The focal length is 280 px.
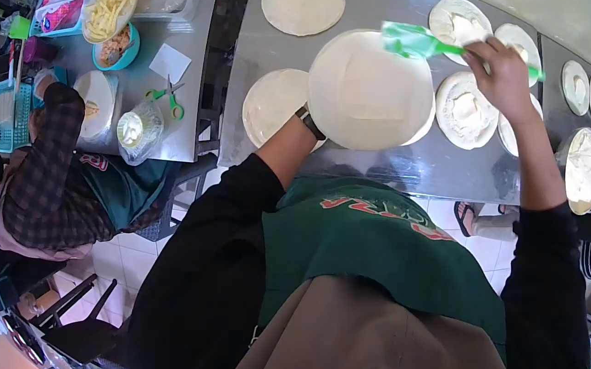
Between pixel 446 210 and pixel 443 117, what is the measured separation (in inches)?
34.01

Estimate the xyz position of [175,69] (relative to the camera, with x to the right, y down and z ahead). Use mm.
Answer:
(-291, -261, 582)

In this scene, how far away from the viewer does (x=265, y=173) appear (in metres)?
0.43

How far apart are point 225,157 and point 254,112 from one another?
0.13m

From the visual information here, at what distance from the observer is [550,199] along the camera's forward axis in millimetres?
261

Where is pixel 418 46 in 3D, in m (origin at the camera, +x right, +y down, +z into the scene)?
(0.175, -0.200, 0.343)

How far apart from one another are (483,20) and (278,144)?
0.68 metres

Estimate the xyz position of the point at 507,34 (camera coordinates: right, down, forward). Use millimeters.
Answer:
(594, -422, 545)

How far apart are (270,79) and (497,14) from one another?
0.70 meters

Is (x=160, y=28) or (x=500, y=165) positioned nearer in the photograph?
(x=160, y=28)

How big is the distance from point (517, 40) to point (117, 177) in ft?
4.04

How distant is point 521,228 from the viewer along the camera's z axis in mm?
315

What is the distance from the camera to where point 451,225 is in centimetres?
135.0

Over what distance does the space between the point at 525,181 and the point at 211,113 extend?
80.2 cm

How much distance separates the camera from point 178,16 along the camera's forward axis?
1.810ft

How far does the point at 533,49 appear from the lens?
1.769 feet

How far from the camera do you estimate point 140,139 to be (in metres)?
0.54

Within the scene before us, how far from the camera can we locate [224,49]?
80.3cm

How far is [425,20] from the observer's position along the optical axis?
581 mm
